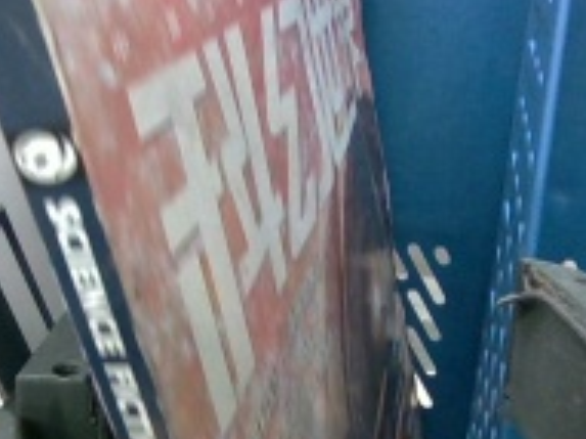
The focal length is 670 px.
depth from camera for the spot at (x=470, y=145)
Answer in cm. 25.1 cm
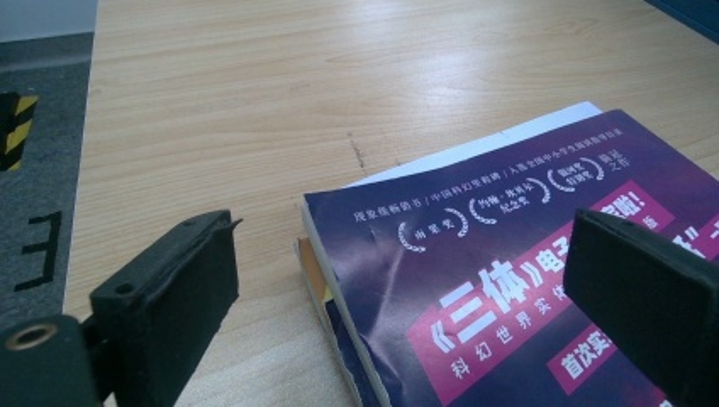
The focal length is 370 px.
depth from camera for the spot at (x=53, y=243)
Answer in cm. 84.1 cm
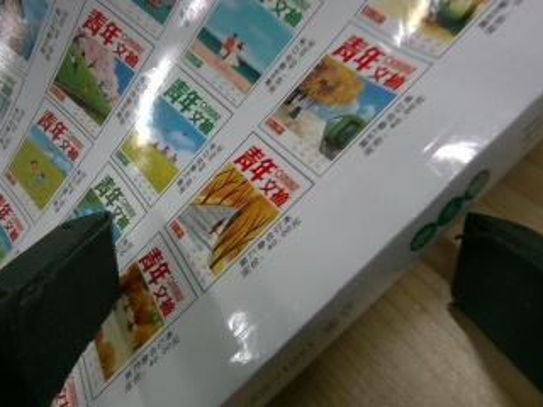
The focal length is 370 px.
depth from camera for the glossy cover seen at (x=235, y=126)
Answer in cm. 10.0 cm
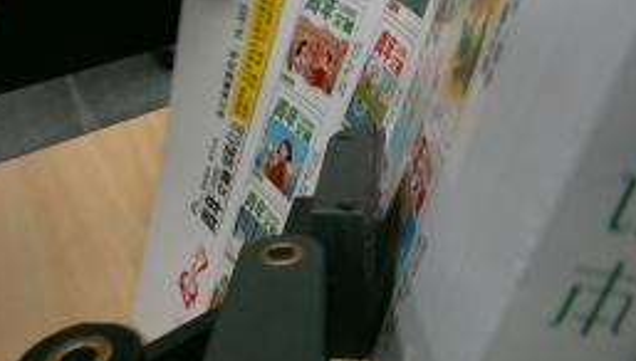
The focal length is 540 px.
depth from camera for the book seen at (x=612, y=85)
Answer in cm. 4.1 cm
